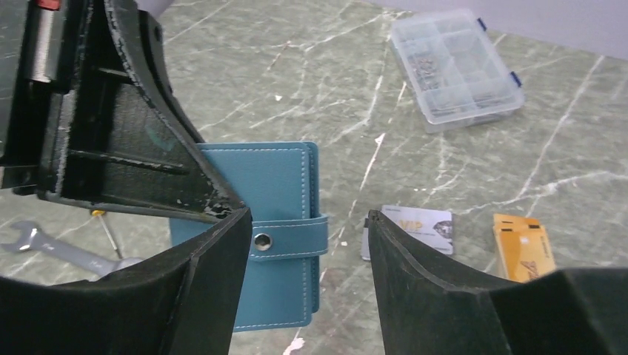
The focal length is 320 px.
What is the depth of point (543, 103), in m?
0.480
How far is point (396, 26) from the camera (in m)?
0.522
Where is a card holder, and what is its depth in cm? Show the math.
Position in the image: (269, 170)
Endpoints: (257, 142), (282, 327)
Apparent span = sqrt((282 - 257)^2 + (327 - 142)^2) = 187 px
Actual span ≈ 10.1 cm
Distance = focal length * actual span / apparent span = 320 * 10.1 / 187 = 17.3 cm
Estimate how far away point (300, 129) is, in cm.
49.0
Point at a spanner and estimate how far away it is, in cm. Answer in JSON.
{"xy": [35, 240], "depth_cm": 43.2}
